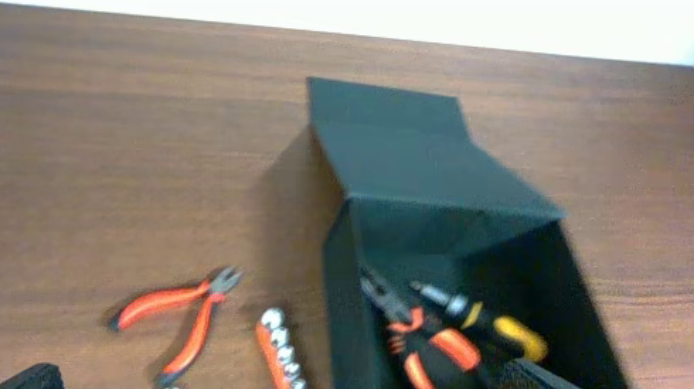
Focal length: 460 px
Q1. Give the distance from the end effector fingertips to the pliers seen at (x=167, y=299). In inches, please. Reply in plain English.
A1. Distance from the fingertips to the pliers seen at (x=167, y=299): 11.3 in.

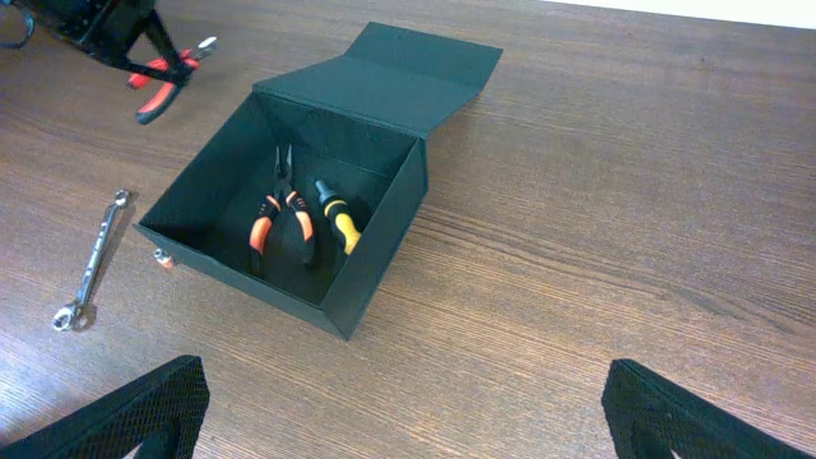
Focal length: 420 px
Q2. Give the distance from the end effector fingertips to the pliers seen at (x=284, y=195). In inches, please. Reply in plain English.
A2. Distance from the fingertips to the pliers seen at (x=284, y=195): 15.1 in.

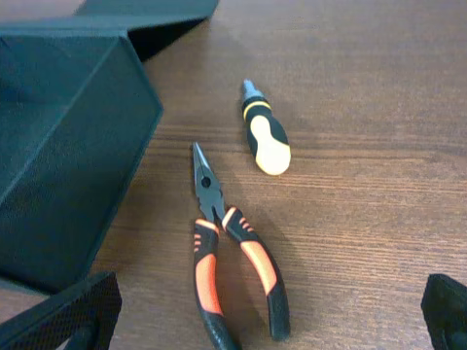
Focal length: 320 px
Q3. Give the distance from the end effector fingertips to the pliers. In inches, please. Reply in plain English.
A3. Distance from the fingertips to the pliers: 4.8 in.

